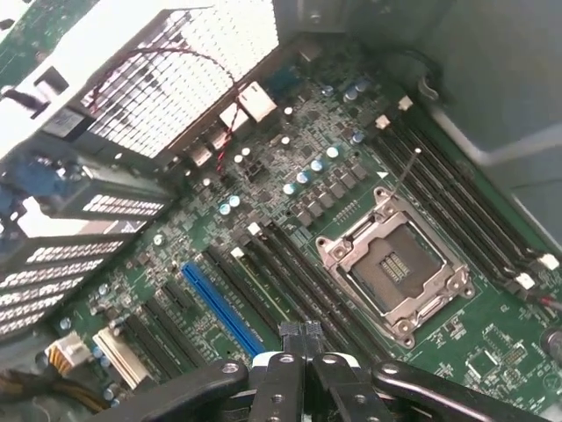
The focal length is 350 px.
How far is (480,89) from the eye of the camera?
19.6cm

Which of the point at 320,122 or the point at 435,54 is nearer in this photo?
the point at 435,54

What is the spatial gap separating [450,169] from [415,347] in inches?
5.15

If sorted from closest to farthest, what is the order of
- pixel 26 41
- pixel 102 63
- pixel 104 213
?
pixel 102 63 < pixel 104 213 < pixel 26 41

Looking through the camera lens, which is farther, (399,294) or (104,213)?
(399,294)

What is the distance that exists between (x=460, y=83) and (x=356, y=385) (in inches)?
7.54

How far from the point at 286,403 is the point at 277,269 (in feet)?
0.56

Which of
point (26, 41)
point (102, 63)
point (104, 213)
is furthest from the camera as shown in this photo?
point (26, 41)

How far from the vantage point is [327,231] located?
0.26 meters

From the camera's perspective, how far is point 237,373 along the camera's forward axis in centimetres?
9.8

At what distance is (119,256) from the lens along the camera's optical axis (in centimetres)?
26.8

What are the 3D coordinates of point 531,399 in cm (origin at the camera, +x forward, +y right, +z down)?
(24.2, 17.8, 13.0)

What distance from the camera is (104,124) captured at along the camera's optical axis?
16.6cm

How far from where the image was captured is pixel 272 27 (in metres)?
0.20

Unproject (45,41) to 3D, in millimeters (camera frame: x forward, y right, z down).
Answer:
(229, -158, -116)

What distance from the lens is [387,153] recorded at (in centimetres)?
25.0

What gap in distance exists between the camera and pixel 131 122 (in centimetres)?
18.1

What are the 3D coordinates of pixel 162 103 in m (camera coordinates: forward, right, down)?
(0.187, -0.064, -0.061)

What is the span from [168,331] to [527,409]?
10.35 inches

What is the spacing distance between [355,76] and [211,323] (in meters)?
0.21

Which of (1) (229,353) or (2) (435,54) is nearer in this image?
(2) (435,54)

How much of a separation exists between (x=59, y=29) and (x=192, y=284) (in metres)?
0.20

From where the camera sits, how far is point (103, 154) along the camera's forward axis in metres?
0.18
